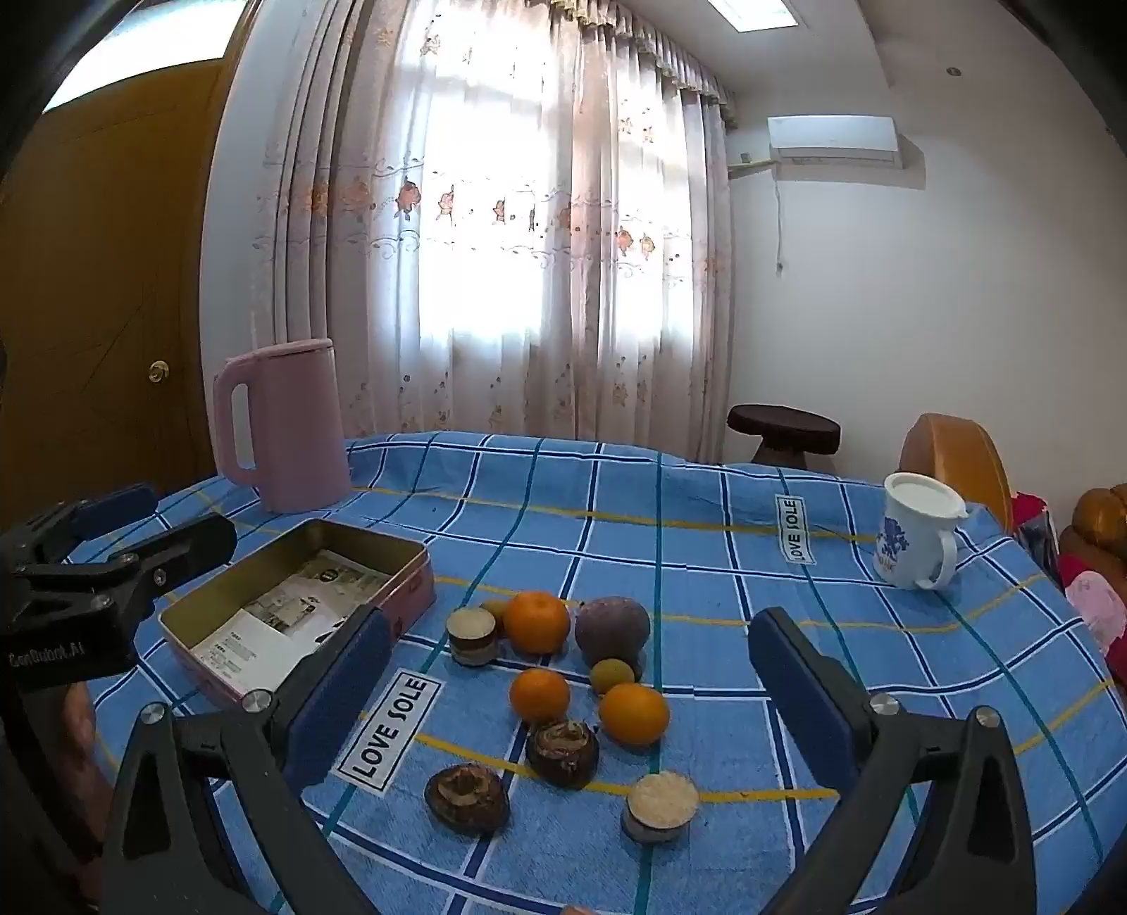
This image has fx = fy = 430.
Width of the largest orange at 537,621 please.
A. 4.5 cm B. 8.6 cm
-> A. 4.5 cm
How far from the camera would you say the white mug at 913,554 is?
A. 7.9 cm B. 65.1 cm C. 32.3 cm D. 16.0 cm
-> C. 32.3 cm
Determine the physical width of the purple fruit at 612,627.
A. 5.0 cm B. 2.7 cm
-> A. 5.0 cm
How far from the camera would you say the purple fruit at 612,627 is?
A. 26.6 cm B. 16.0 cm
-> A. 26.6 cm
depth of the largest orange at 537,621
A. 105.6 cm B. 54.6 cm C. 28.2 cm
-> C. 28.2 cm
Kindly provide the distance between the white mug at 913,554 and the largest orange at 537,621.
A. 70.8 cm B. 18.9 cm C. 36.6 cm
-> C. 36.6 cm
